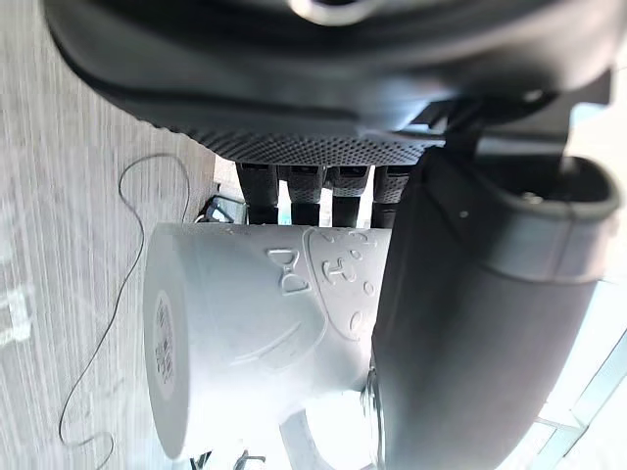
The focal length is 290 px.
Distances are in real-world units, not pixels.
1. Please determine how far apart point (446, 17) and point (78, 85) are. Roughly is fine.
Approximately 1073mm.
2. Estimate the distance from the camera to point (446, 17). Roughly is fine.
Approximately 37mm.
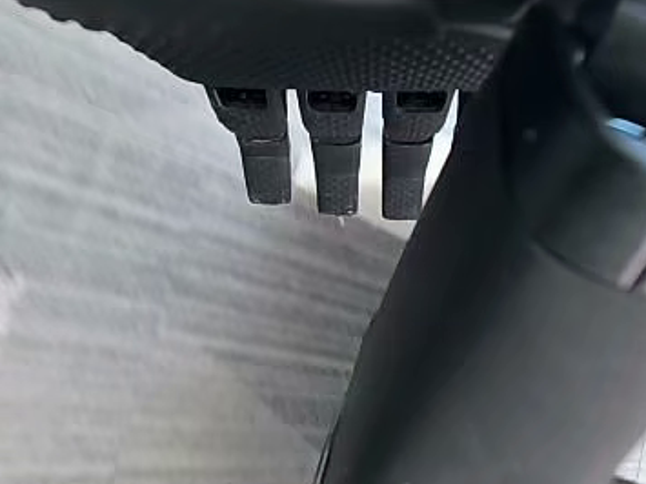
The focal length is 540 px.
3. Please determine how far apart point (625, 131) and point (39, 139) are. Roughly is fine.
Approximately 651mm.
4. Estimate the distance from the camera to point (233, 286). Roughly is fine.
Approximately 758mm.
